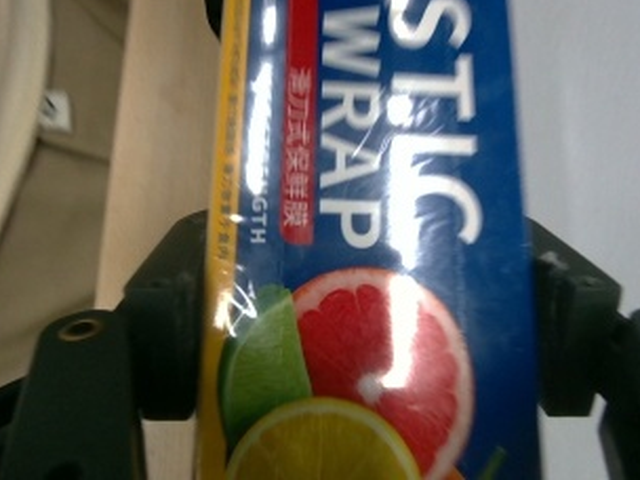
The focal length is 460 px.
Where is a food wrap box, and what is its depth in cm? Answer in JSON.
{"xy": [371, 371], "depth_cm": 6.8}
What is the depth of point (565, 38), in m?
0.185
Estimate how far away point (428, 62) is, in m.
0.074
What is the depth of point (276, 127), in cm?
7.1
